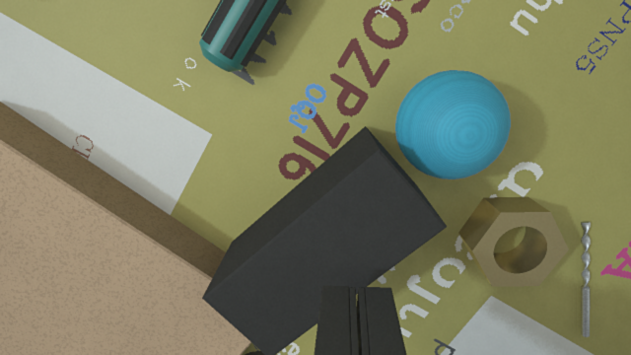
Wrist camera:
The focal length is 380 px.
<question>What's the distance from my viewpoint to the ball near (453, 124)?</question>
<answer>11.6 centimetres</answer>
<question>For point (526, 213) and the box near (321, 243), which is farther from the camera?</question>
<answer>Point (526, 213)</answer>
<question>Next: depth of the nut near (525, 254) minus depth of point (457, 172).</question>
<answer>3.5 centimetres</answer>
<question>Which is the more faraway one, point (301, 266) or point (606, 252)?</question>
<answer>Point (606, 252)</answer>
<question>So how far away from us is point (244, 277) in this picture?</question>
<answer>12.5 centimetres</answer>
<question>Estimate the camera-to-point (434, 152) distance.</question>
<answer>12.1 centimetres</answer>
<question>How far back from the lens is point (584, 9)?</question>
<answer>13.9 centimetres</answer>
